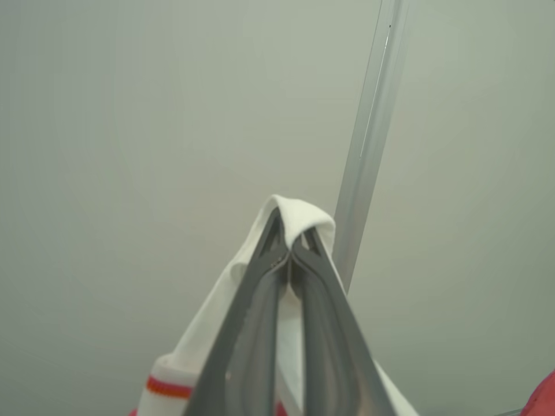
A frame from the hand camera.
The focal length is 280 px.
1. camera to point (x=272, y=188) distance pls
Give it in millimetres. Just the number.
484
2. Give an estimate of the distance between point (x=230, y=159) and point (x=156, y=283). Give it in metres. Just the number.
0.229
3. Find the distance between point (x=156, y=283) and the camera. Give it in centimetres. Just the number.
44.7
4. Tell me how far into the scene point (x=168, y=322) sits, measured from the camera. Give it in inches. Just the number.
18.3
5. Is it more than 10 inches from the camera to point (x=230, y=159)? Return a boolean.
True
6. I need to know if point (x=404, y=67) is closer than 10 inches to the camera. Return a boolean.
False
